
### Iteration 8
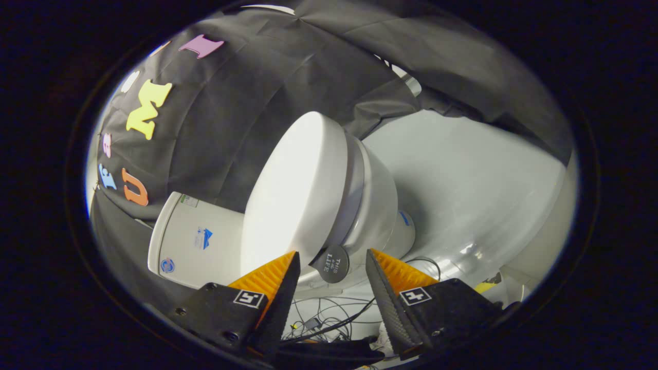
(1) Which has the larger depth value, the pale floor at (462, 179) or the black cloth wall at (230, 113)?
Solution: Of the two, the pale floor at (462, 179) and the black cloth wall at (230, 113), the farther is the black cloth wall.
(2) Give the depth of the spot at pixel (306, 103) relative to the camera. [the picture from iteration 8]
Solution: The spot at pixel (306, 103) appears at a camera distance of 84.7 centimetres.
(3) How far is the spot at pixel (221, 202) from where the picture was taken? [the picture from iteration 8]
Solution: From where the picture was taken, the spot at pixel (221, 202) is about 103.1 centimetres away.

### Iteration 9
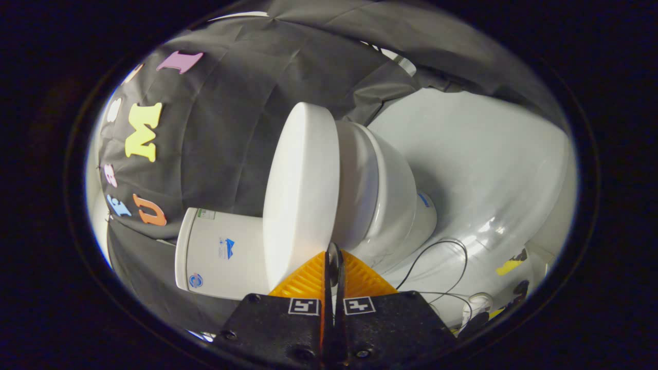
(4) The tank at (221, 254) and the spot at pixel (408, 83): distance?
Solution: Between the tank at (221, 254) and the spot at pixel (408, 83), the distance is 119.2 centimetres.
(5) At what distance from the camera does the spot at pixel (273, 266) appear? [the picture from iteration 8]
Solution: The spot at pixel (273, 266) has a depth from the camera of 11.2 centimetres.
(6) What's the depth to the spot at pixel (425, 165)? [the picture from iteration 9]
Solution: The spot at pixel (425, 165) sits 55.4 centimetres from the camera.

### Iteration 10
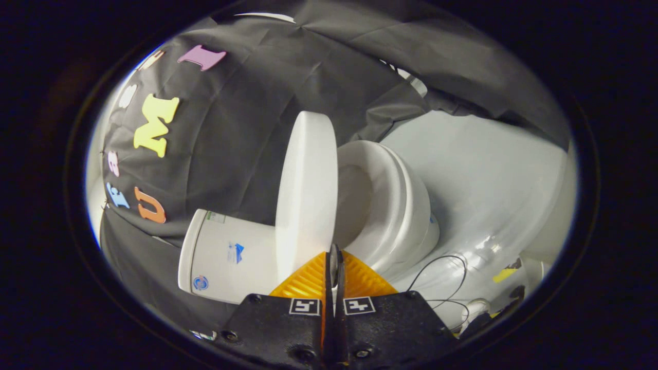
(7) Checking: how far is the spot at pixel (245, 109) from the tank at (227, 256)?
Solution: From the spot at pixel (245, 109) to the tank at (227, 256) it is 83.4 centimetres.
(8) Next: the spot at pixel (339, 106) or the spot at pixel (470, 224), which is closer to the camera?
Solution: Looking at the spot at pixel (339, 106) and the spot at pixel (470, 224), the camera sits closer to the spot at pixel (470, 224).

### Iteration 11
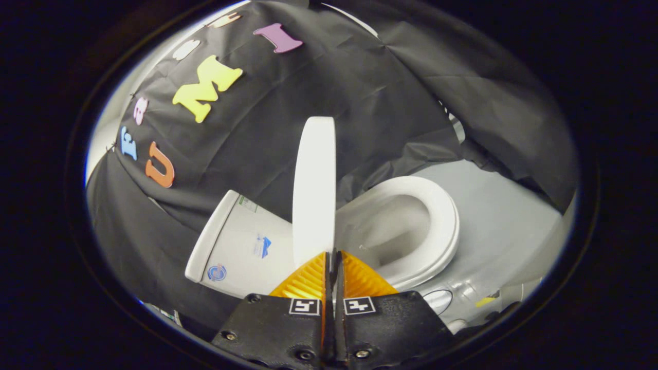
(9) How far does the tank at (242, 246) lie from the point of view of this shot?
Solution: The camera sees the tank at (242, 246) at a depth of 37.7 centimetres.
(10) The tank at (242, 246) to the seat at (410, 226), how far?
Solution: The distance separating the tank at (242, 246) and the seat at (410, 226) is roughly 48.6 centimetres.
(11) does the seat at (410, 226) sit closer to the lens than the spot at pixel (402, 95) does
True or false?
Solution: True.
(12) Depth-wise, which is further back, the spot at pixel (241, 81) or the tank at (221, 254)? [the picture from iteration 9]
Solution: Given the spot at pixel (241, 81) and the tank at (221, 254), the farther one from the lens is the spot at pixel (241, 81).
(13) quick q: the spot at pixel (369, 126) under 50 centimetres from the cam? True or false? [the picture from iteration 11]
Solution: False.
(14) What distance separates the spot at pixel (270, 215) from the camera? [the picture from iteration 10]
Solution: The distance from the camera to the spot at pixel (270, 215) comes out to 122.0 centimetres.
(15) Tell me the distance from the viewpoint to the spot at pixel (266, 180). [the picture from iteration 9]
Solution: The camera sees the spot at pixel (266, 180) at a depth of 107.8 centimetres.
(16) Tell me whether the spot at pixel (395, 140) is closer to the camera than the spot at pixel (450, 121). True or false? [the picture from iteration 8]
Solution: False.
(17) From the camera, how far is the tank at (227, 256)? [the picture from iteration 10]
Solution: Looking through the camera, the tank at (227, 256) is about 38.5 centimetres away.
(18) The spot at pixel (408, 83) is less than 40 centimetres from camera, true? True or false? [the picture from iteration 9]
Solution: False.
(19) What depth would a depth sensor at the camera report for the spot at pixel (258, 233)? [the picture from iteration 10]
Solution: The spot at pixel (258, 233) has a depth from the camera of 54.3 centimetres.
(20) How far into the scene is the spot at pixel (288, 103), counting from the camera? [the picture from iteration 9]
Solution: The camera is separated from the spot at pixel (288, 103) by 81.7 centimetres.
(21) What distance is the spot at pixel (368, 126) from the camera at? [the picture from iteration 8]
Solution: From the lens, the spot at pixel (368, 126) is about 94.4 centimetres away.
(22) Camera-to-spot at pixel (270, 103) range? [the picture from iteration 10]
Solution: Looking through the camera, the spot at pixel (270, 103) is about 77.2 centimetres away.
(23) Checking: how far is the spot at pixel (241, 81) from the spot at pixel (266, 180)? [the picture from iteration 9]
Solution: The vector from the spot at pixel (241, 81) to the spot at pixel (266, 180) has a length of 77.5 centimetres.
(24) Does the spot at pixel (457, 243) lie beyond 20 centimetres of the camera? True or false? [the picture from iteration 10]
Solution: True.
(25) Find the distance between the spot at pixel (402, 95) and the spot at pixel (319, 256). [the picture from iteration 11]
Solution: The straight-line distance between the spot at pixel (402, 95) and the spot at pixel (319, 256) is 100.2 centimetres.
